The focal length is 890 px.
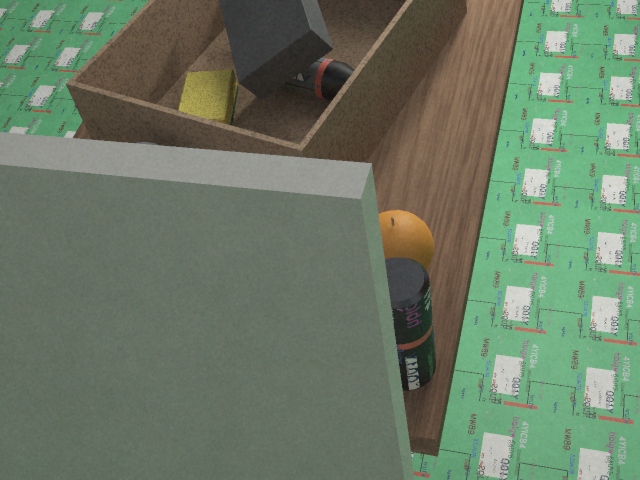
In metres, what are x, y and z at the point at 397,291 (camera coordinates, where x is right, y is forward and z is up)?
(0.062, 0.707, -0.041)

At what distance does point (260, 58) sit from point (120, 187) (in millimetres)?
644

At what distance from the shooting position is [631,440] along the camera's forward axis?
1.495 metres

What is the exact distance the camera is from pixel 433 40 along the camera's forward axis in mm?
1069

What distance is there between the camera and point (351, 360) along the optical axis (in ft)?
1.472

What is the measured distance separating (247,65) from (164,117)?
13.9 centimetres

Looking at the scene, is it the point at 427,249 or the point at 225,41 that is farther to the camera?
the point at 225,41

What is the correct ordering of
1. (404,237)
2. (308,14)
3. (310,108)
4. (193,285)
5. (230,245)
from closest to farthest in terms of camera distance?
(230,245) < (193,285) < (404,237) < (308,14) < (310,108)

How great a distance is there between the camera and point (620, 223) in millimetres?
1796

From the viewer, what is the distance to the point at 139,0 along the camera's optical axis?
256.8cm

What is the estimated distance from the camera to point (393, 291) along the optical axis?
2.322 feet

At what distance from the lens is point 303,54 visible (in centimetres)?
99.8

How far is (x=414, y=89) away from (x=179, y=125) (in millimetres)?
301

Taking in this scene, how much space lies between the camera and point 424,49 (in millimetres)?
1052

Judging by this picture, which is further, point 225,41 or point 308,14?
point 225,41

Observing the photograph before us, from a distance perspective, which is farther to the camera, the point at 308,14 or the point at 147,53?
the point at 147,53

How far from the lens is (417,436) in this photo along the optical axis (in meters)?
0.771

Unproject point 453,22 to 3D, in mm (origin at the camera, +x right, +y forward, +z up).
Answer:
(167, 1112, 272)

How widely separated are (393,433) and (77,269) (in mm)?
195

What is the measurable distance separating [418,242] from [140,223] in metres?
0.466

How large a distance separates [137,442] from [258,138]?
0.360 m

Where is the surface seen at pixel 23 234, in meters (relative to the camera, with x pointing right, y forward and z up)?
(-0.146, 0.436, 0.003)

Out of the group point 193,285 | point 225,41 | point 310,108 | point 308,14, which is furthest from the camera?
point 225,41
